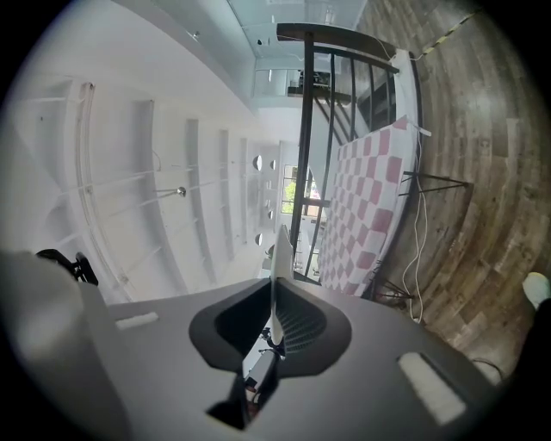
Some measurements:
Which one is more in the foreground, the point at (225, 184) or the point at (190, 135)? the point at (190, 135)
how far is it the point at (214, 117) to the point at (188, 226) 3.33 meters
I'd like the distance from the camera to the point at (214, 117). 3.02 meters
